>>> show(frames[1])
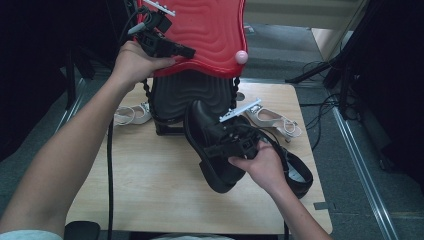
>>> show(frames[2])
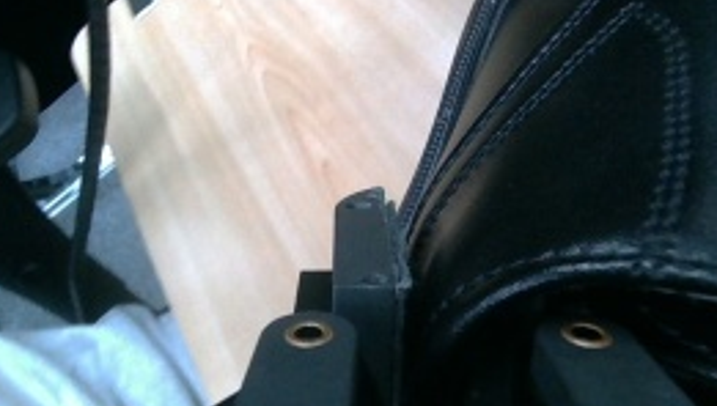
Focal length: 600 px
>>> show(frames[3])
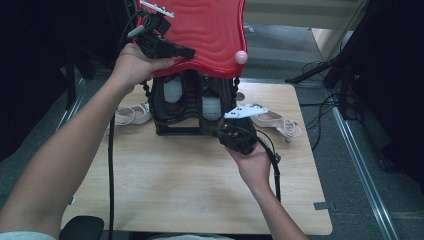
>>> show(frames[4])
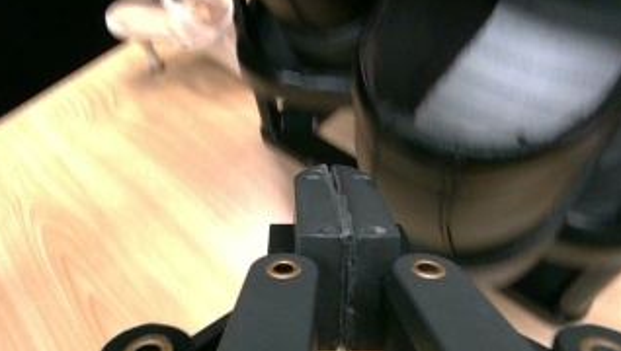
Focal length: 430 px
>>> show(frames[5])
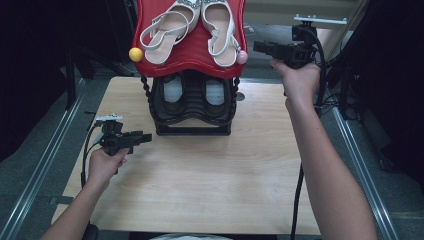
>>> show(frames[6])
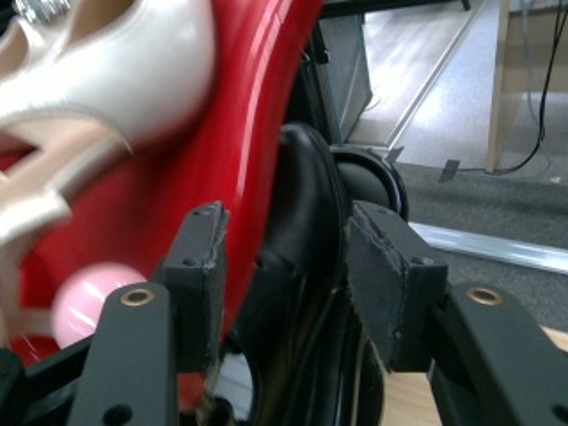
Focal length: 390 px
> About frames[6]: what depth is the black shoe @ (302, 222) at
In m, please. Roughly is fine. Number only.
0.29
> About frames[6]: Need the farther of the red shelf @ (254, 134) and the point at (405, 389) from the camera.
point at (405, 389)
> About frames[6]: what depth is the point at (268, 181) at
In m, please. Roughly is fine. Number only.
0.15
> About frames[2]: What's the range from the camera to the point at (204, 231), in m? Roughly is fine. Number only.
0.37
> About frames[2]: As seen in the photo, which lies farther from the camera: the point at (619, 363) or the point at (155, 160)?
point at (155, 160)
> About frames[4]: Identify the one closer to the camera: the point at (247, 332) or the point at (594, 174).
point at (247, 332)
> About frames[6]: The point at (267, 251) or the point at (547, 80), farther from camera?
point at (547, 80)
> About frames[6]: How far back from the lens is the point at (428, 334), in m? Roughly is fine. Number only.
0.08
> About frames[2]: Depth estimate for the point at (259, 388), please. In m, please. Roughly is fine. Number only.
0.07
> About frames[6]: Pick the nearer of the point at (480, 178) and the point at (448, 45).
point at (480, 178)
